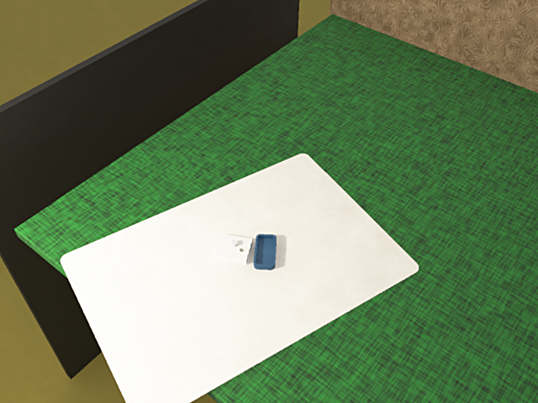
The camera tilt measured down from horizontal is 47 deg.
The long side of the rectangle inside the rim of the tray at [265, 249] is 3 inches.
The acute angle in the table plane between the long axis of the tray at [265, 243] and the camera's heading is 3 deg.
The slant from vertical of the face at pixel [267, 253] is 90 deg.
